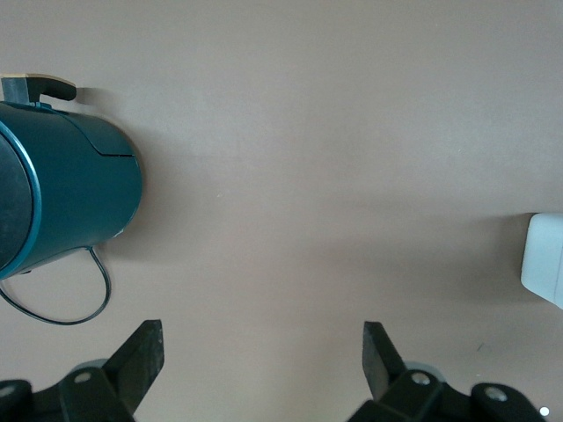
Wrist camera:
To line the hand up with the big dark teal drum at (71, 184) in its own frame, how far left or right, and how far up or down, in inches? Go 9.9 in to the left and 3.1 in up.
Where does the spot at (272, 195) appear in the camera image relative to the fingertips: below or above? The spot at (272, 195) appears above the fingertips in the camera image.
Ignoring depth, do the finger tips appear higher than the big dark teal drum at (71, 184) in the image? No.
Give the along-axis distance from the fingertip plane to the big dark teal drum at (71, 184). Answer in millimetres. That'd be 259 mm.
